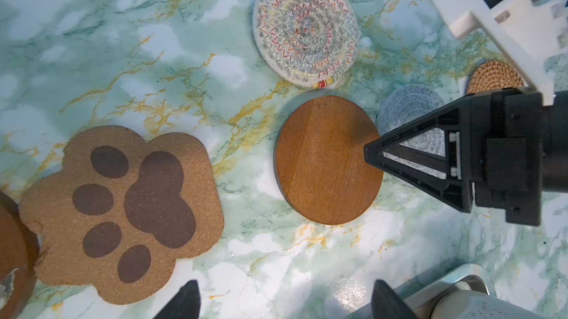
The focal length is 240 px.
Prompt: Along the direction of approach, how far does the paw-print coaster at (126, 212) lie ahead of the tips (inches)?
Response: 2.9 inches.

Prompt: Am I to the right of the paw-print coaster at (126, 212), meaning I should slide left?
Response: Yep.

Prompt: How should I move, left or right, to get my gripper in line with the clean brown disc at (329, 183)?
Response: Right.

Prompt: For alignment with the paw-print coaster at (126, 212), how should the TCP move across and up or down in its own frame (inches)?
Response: 4.4 inches to the left, 0.8 inches down.

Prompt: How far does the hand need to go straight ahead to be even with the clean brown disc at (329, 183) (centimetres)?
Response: 11.9 centimetres.

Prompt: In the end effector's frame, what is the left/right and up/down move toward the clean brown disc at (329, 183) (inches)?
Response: 1.7 inches to the right, 1.0 inches down.

